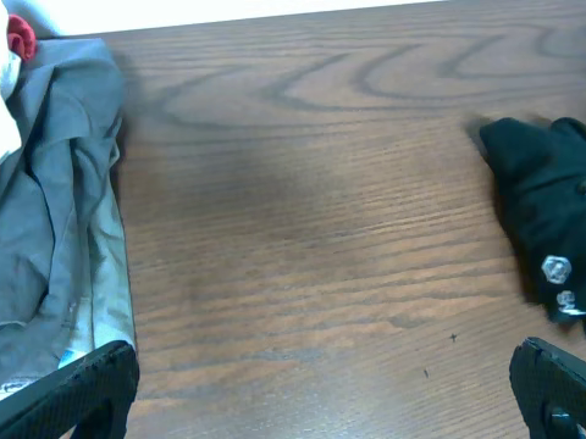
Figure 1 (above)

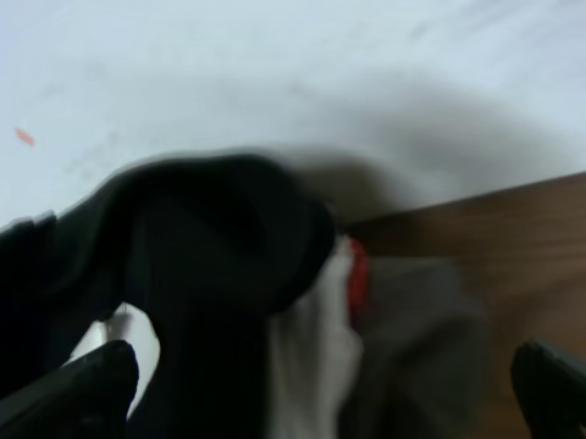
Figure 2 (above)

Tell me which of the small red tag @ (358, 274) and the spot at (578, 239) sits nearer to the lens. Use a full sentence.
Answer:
Between the small red tag @ (358, 274) and the spot at (578, 239), the lens is nearest to the small red tag @ (358, 274).
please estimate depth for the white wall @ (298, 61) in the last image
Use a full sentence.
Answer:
The camera is separated from the white wall @ (298, 61) in the last image by 208mm.
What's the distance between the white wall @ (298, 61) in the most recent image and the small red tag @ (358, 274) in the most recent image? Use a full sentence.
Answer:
From the white wall @ (298, 61) in the most recent image to the small red tag @ (358, 274) in the most recent image it is 115mm.
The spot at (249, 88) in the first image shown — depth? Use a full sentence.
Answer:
The spot at (249, 88) in the first image shown has a depth from the camera of 396mm.
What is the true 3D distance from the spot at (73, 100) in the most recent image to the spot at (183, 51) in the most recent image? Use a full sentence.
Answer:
Between the spot at (73, 100) in the most recent image and the spot at (183, 51) in the most recent image, the distance is 81mm.
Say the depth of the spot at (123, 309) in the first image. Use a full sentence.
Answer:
The estimated depth of the spot at (123, 309) in the first image from the camera is 300mm.
